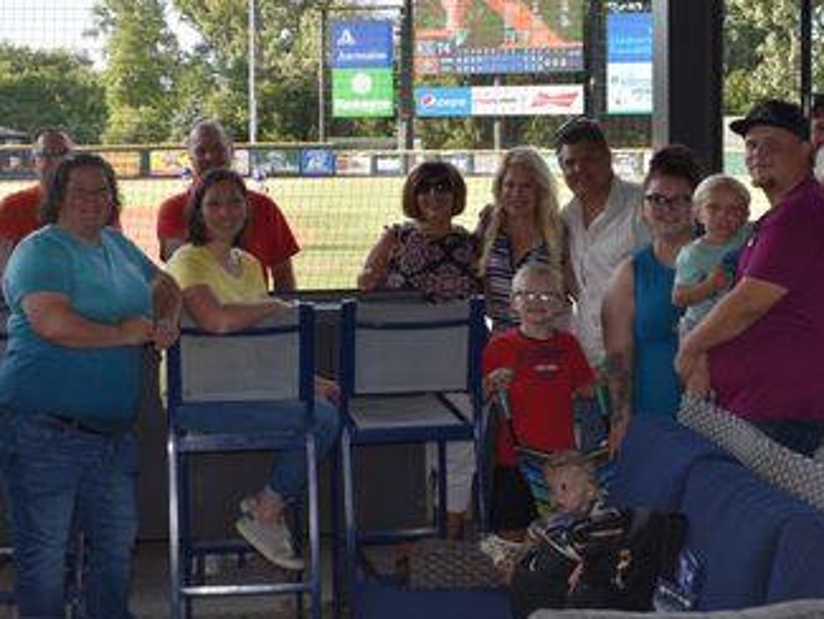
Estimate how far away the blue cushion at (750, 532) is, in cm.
229.5
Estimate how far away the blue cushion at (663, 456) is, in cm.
289.0
